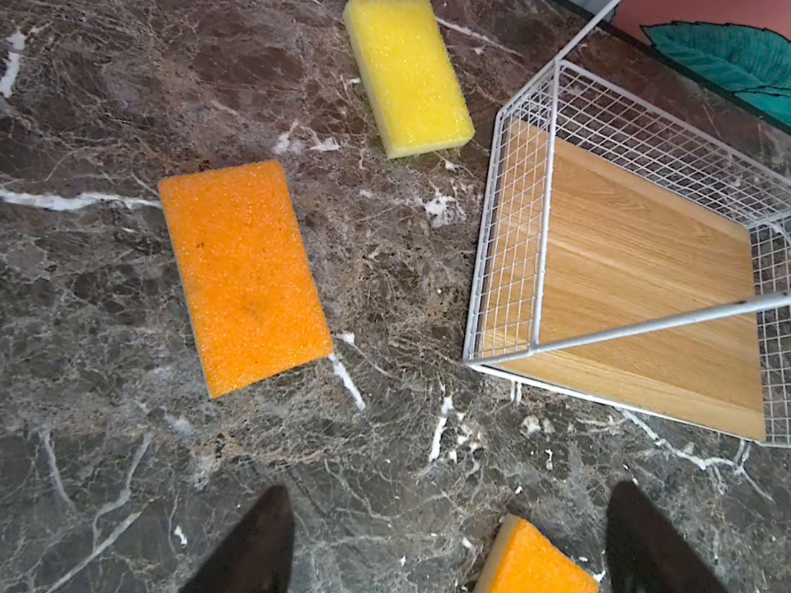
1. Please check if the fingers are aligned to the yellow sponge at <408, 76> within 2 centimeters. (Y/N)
N
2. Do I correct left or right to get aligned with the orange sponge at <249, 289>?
left
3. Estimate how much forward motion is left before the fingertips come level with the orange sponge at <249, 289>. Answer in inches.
roughly 6.9 inches
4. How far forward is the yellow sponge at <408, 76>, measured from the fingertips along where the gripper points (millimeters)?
roughly 316 millimeters
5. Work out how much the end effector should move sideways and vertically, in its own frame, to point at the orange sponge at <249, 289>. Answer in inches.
left 4.4 inches, then down 2.7 inches
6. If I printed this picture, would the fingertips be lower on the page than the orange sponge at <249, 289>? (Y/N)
Y
